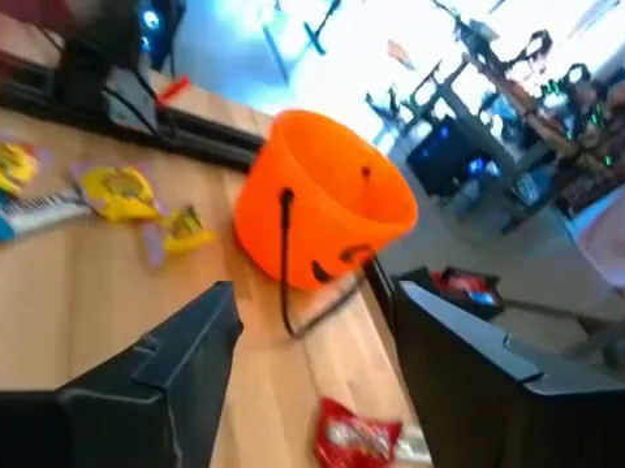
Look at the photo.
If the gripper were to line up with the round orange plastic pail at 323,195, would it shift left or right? Right.
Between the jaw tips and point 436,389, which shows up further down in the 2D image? Point 436,389.
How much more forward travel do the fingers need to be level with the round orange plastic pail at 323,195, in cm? 25.0 centimetres.
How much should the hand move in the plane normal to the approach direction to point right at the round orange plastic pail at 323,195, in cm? 2.4 centimetres right and 4.2 centimetres down.
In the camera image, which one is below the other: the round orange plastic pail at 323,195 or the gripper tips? The gripper tips.
